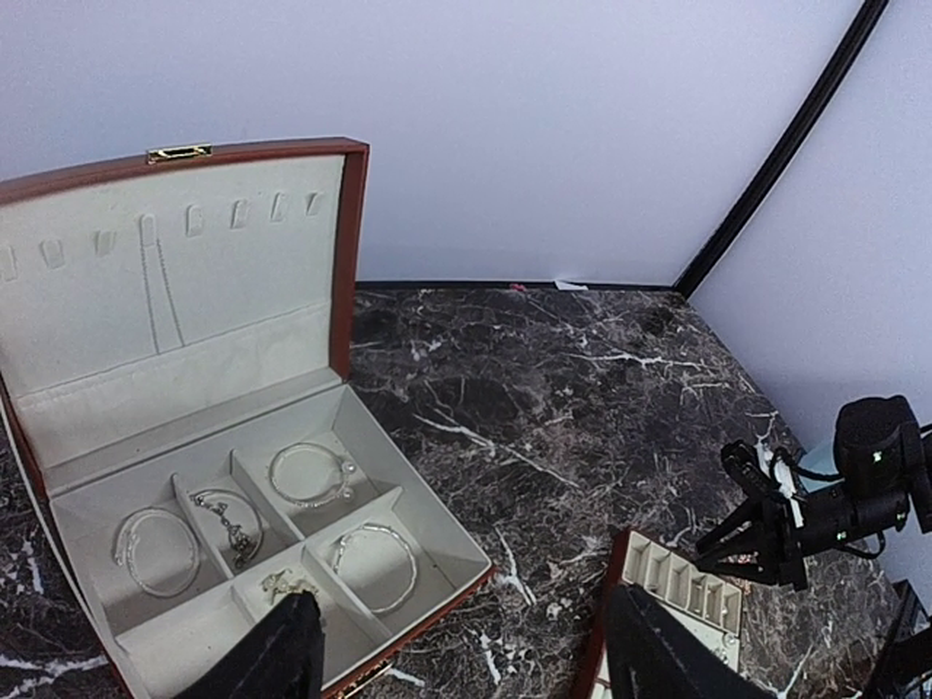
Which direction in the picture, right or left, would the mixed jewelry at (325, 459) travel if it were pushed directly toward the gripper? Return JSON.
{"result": "right"}
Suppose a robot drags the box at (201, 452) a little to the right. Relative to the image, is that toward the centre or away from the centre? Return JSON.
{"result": "toward the centre"}
